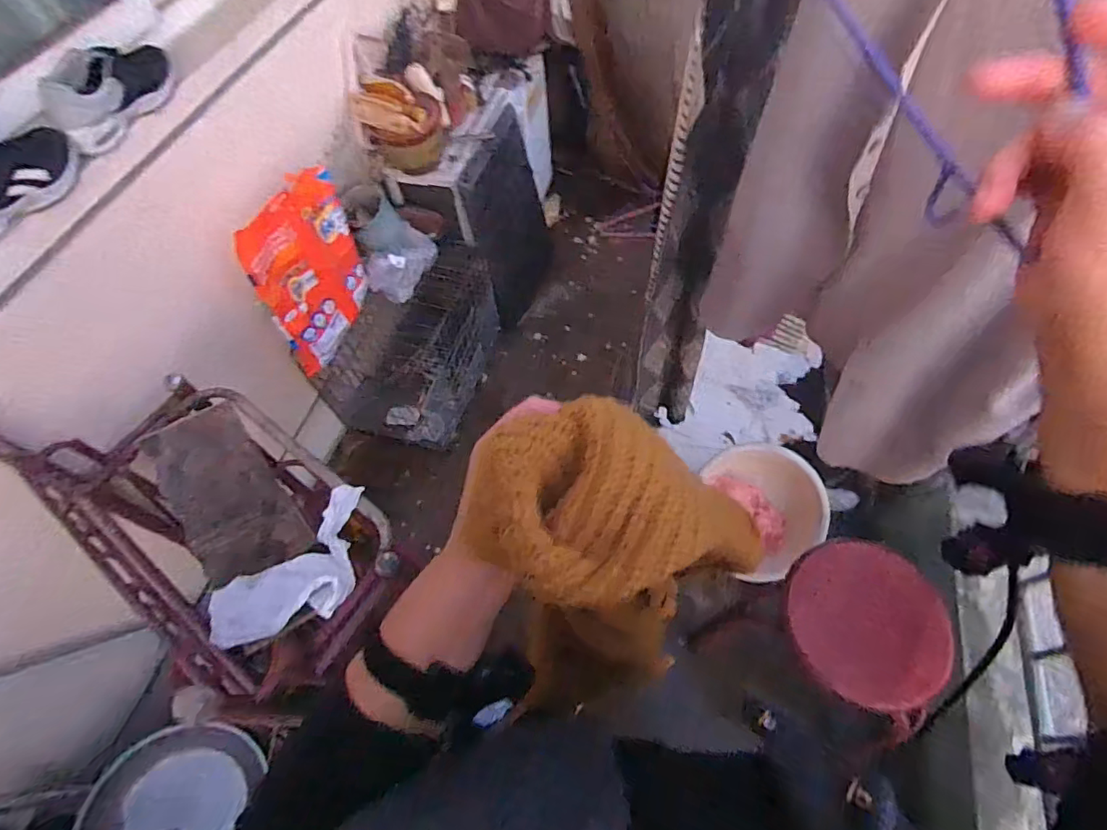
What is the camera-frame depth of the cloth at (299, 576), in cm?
82.4
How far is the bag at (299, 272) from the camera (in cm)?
127.8
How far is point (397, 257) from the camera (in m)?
1.41
